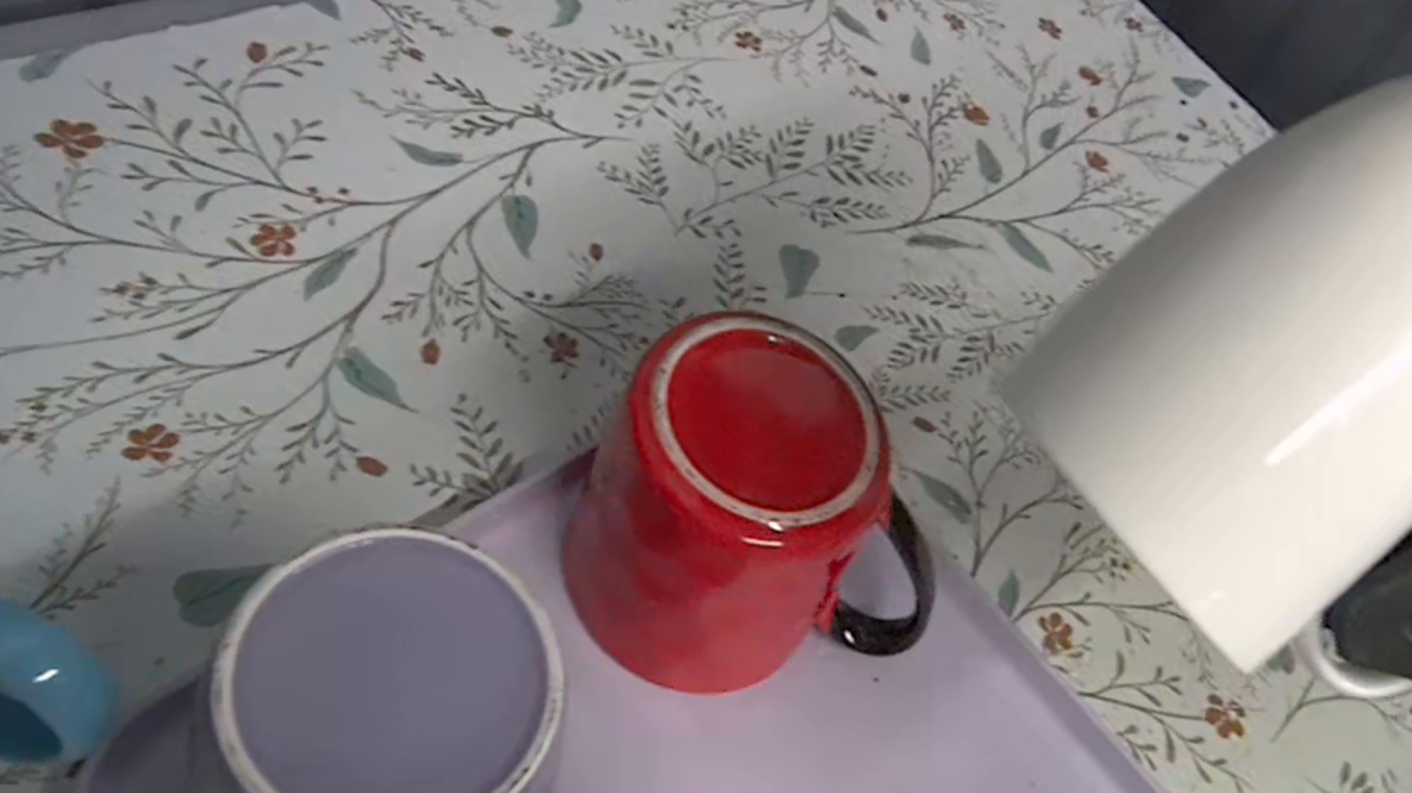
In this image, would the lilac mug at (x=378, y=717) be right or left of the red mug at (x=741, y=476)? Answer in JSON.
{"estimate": "left"}
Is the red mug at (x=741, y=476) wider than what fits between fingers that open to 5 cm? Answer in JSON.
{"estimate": true}
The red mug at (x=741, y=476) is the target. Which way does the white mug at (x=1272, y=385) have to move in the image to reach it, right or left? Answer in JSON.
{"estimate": "left"}
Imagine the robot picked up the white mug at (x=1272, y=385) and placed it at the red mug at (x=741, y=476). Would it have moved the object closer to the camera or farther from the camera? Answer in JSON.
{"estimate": "farther"}
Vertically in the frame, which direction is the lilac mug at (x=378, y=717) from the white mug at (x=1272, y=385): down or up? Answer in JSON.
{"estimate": "down"}
